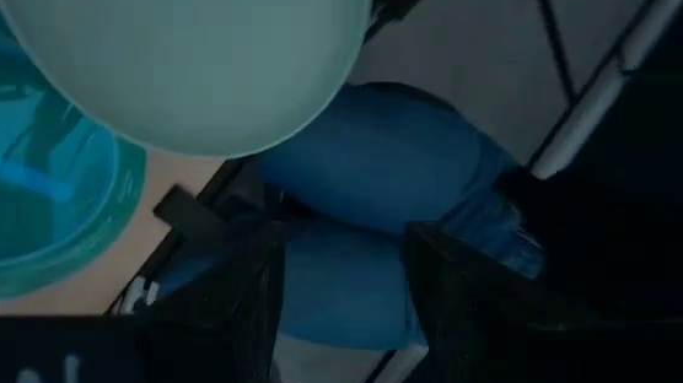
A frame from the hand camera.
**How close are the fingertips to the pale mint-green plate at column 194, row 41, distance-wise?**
roughly 19.3 centimetres

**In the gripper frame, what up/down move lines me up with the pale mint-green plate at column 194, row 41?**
4.8 centimetres up

